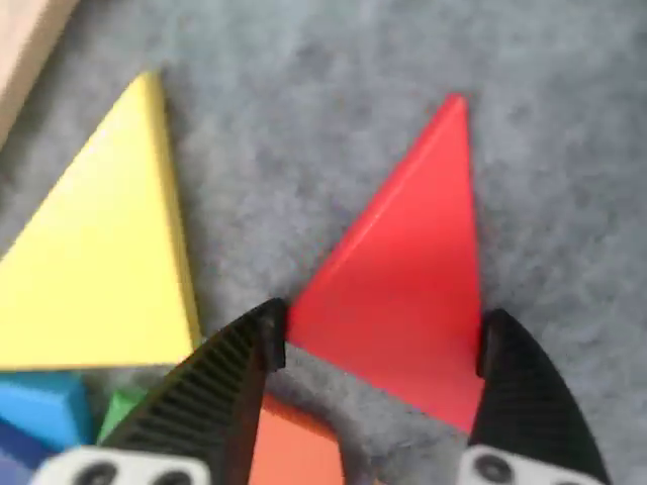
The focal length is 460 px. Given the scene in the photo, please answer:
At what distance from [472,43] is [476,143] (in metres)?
0.02

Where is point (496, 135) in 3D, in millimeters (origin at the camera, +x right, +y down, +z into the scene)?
(39, -22, 100)

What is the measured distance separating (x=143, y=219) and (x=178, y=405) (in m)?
0.04

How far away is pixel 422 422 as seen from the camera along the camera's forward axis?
0.14 m

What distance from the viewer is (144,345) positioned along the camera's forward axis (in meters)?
0.12

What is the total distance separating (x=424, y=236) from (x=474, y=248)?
0.01 metres

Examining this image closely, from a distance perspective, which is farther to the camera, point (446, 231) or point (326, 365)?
point (326, 365)

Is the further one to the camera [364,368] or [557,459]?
[364,368]

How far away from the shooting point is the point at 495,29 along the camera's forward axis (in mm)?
91

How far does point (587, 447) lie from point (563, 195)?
0.05m

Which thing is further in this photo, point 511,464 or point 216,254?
point 216,254

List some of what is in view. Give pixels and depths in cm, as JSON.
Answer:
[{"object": "red triangle", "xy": [404, 274], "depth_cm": 10.8}, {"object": "tray", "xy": [25, 30], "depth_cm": 8.4}, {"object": "yellow triangle", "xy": [102, 274], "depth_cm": 11.2}]

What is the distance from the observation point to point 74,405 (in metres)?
0.14

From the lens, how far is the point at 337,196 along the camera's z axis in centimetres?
10.8

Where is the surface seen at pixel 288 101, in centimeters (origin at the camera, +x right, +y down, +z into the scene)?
(-0.6, -2.9, 9.9)

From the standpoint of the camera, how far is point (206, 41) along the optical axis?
95 millimetres

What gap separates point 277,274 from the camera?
119mm

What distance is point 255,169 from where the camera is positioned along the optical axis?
106mm
